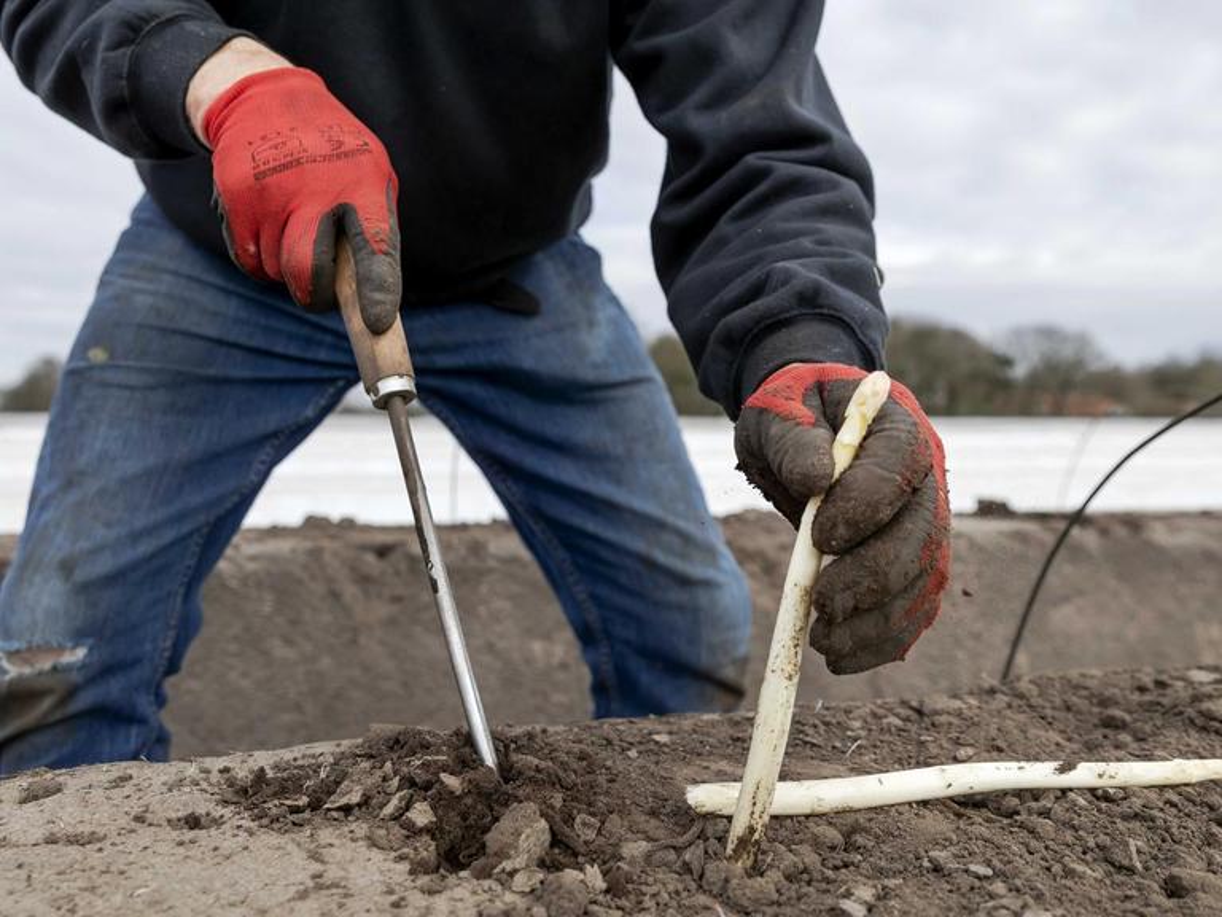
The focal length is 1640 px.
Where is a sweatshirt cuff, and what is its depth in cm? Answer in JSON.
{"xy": [799, 351], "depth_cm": 90.8}
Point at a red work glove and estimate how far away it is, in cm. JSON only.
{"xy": [855, 507], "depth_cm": 77.5}
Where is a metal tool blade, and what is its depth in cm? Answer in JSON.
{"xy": [439, 580], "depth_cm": 92.7}
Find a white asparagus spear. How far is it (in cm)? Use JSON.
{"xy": [793, 640], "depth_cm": 77.8}
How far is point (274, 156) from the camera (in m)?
0.93
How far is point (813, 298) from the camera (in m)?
0.92
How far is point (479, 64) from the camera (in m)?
1.12
